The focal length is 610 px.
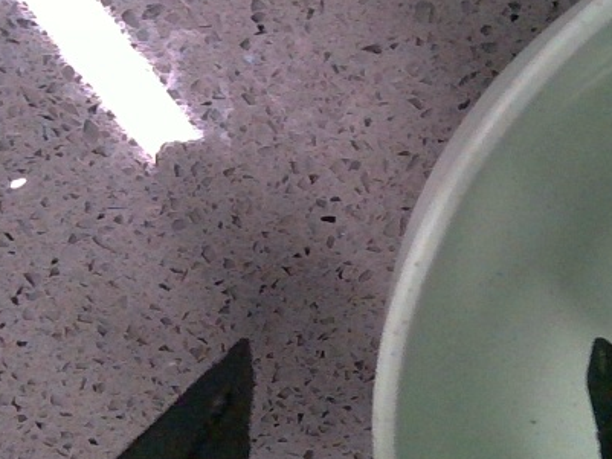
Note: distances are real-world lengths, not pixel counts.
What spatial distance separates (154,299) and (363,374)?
0.152ft

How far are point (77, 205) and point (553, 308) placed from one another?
3.85 inches

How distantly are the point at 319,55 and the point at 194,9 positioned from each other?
0.077 ft

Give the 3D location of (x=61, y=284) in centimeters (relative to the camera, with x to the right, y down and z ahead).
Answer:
(-4.8, 1.1, 12.4)

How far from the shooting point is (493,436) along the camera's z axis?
0.380ft

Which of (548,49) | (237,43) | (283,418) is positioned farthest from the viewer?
(283,418)

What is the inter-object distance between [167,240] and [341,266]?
0.114 ft

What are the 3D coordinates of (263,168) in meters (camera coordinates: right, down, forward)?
(-0.008, -0.012, 0.118)

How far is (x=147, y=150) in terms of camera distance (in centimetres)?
11.6

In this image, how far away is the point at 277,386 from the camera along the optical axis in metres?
0.132

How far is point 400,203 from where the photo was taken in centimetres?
12.0

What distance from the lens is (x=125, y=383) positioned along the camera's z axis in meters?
0.131

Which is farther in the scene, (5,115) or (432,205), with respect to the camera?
(5,115)

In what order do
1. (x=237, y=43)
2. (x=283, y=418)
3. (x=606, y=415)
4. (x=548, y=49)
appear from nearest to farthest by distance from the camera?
(x=548, y=49)
(x=606, y=415)
(x=237, y=43)
(x=283, y=418)

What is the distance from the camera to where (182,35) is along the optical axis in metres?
0.110

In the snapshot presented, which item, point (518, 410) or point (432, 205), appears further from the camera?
point (518, 410)

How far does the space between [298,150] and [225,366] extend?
0.044m

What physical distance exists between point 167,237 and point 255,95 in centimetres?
3.3

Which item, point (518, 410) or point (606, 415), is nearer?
point (606, 415)

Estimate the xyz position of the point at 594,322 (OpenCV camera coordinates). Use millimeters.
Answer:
(62, 20, 125)

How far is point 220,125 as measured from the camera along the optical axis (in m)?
0.115

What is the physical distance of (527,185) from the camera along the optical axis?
0.113 m

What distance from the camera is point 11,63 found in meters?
0.112
